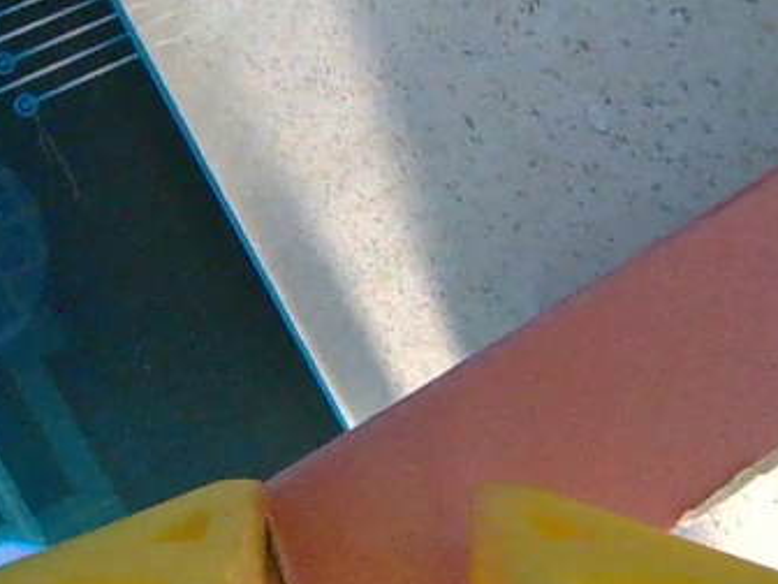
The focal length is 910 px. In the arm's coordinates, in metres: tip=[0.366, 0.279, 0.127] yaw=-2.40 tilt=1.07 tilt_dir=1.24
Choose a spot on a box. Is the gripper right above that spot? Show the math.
Box: pixel (702, 346)
Where the gripper would land: (373, 528)
Error right in the image ≈ 0.002 m
Error up in the image ≈ -0.007 m, after correcting for the viewing angle (in raw pixels, the point is above the landing spot)
Image right, in the arm's axes = (cos(yaw), sin(yaw)) = (cos(-2.40), sin(-2.40)) = (-0.737, -0.675)
Image up, in the arm's axes = (-sin(yaw), cos(yaw)) = (0.675, -0.737)
Move = error right × image right + error up × image up = 0.002 × (-0.737, -0.675) + (-0.007) × (0.675, -0.737) = (-0.006, 0.004) m
New position = tip + move = (0.366, 0.279) + (-0.006, 0.004) = (0.360, 0.283) m
Distance to move = √((-0.006)² + 0.004²) = 0.007 m
Lined up (within 0.02 m)? 0.007 < 0.02, so yes
